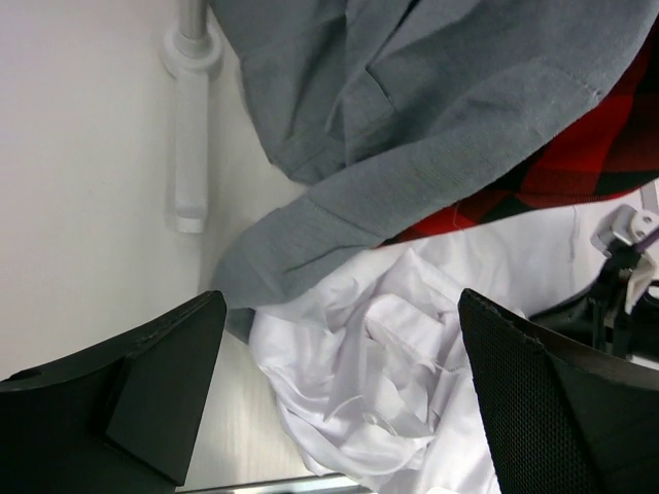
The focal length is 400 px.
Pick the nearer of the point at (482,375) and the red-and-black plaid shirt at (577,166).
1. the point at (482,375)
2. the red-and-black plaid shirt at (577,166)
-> 1
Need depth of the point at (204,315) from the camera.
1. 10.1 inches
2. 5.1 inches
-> 2
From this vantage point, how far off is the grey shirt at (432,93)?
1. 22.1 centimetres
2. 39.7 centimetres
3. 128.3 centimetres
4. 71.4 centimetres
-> 1
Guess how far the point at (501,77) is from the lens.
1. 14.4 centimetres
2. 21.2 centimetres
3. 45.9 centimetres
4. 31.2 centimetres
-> 1
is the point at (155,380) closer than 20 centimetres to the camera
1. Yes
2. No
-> 1
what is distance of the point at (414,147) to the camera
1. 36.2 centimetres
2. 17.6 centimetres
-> 2
